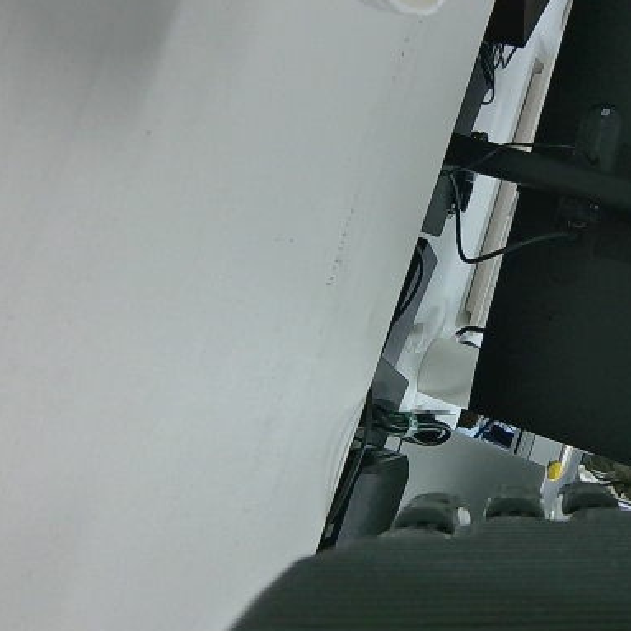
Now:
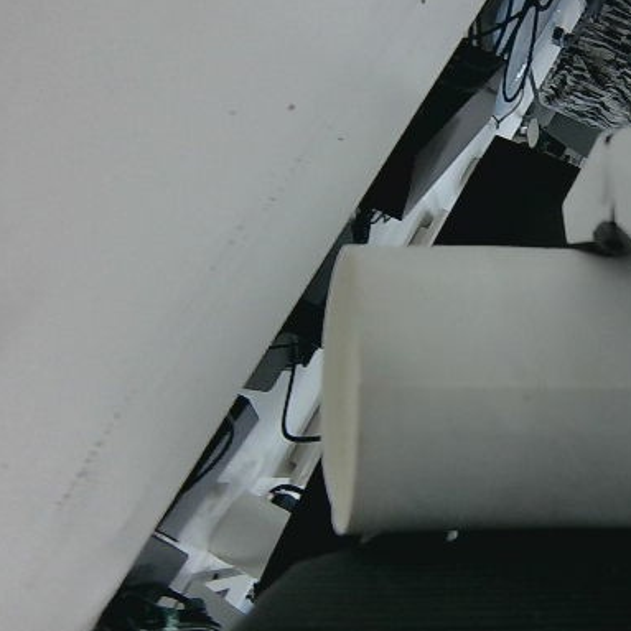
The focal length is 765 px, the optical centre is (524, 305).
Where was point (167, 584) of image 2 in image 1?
[398, 404]
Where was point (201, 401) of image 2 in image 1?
[405, 208]
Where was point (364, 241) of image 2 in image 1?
[492, 83]
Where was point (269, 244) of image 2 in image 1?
[430, 59]
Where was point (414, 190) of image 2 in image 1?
[529, 15]
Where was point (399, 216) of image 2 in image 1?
[520, 45]
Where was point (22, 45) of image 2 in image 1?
out of view
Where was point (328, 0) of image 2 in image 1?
out of view
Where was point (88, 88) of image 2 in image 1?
out of view
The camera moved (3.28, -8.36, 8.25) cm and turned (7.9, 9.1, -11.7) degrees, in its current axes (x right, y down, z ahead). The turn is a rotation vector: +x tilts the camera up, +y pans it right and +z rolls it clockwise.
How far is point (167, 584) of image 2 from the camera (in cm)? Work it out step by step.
Same point in image 1: (398, 404)
Lens distortion: small
Without the rotation = (398, 404) rotated by (-7.9, -9.1, 11.7) degrees = (234, 477)
Disparity in y = 477 - 584 = -107 px
Pixels from centre = 477 - 305 = 172 px
Depth = (focal length * move down - pixels from centre * move ahead) / disparity = (765 * (-8.36) - 172 * 8.25) / (-107) = (-6395.4 - 1419) / (-107) = -7814.4 / (-107) = 73.0 cm
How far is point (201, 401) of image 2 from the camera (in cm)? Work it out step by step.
Same point in image 1: (405, 208)
Lens distortion: small
Without the rotation = (405, 208) rotated by (-7.9, -9.1, 11.7) degrees = (291, 277)
Disparity in y = 277 - 401 = -124 px
Pixels from centre = 277 - 305 = -28 px
Depth = (focal length * move down - pixels from centre * move ahead) / disparity = (765 * (-8.36) - (-28) * 8.25) / (-124) = (-6395.4 - (-231)) / (-124) = -6164.4 / (-124) = 49.7 cm
